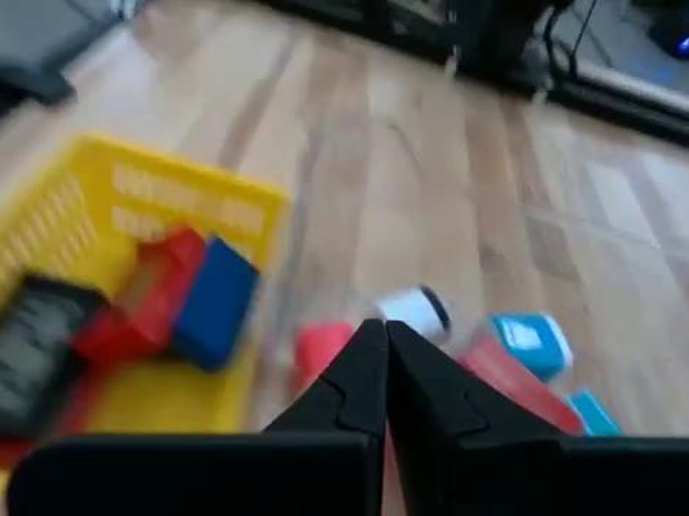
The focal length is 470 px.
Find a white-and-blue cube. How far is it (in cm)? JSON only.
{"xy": [531, 334], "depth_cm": 24.1}
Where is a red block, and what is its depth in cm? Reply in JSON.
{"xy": [128, 331], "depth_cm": 17.6}
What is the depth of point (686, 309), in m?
0.349
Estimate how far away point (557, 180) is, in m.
0.436
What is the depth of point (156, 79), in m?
0.367
